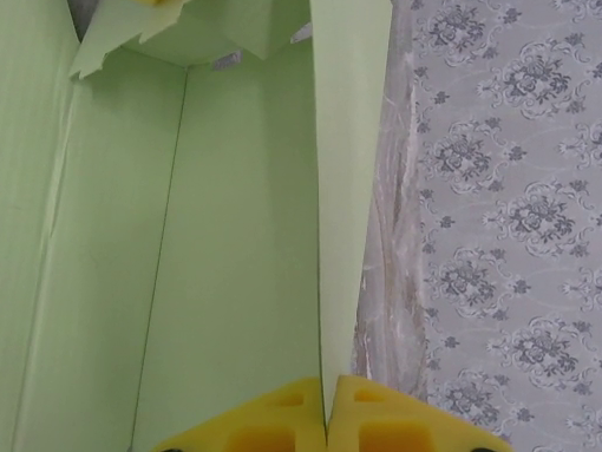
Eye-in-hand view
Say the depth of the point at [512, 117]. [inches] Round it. 15 in
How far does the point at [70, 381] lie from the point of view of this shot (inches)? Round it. 6 in
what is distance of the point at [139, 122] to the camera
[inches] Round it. 6 in
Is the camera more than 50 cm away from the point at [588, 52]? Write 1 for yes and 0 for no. 0
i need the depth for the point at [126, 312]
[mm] 166 mm
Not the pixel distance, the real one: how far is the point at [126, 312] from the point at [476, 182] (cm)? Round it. 33 cm
